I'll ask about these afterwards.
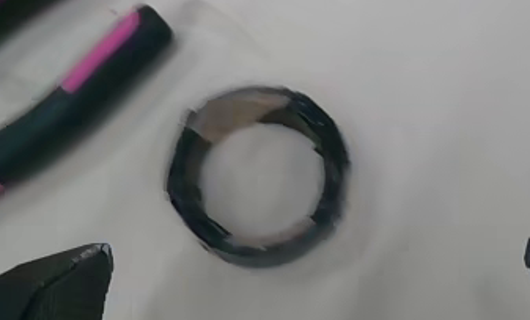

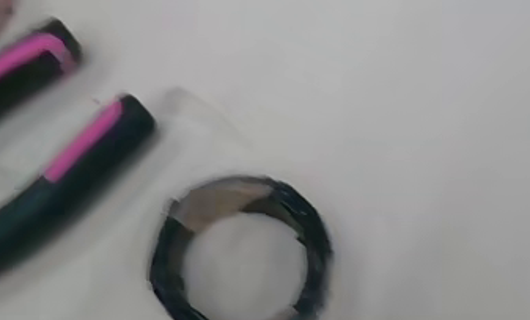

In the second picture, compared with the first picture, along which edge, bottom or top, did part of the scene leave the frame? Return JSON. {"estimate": "bottom"}
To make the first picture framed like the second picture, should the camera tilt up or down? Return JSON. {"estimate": "up"}
